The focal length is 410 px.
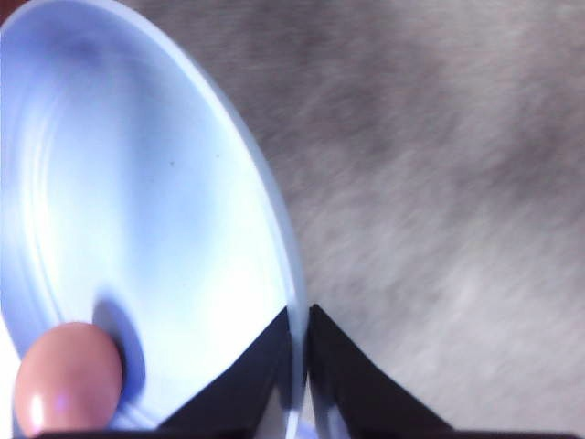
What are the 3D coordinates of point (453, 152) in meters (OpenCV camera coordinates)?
(0.057, -0.024, 0.154)

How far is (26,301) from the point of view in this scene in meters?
0.201

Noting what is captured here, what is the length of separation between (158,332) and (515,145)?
0.153m

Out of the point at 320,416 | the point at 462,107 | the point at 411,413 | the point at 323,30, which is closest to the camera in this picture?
the point at 411,413

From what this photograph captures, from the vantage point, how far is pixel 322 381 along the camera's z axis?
8.8cm

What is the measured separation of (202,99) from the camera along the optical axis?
4.93 inches

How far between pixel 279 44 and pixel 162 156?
2.93 inches

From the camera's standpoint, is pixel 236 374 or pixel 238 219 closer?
pixel 236 374

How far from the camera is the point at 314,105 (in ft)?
0.584

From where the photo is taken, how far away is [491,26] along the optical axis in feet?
0.462

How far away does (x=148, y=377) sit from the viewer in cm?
17.6

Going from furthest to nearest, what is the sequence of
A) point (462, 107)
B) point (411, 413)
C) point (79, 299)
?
point (79, 299) > point (462, 107) > point (411, 413)

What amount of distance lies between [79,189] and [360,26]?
0.137 metres

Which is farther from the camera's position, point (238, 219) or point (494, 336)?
point (494, 336)

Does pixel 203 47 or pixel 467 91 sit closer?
pixel 467 91

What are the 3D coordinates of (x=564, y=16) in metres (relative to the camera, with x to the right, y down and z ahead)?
(0.083, -0.064, 0.130)

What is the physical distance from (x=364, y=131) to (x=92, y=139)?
111 mm

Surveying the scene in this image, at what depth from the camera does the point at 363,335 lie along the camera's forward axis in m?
0.186

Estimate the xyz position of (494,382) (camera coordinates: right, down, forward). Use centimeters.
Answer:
(7.5, 6.3, 16.1)

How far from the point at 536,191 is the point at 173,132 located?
126 mm

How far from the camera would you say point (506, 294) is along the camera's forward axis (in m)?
0.153

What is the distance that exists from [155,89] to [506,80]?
11.8 cm

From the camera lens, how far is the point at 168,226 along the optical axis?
0.157 metres
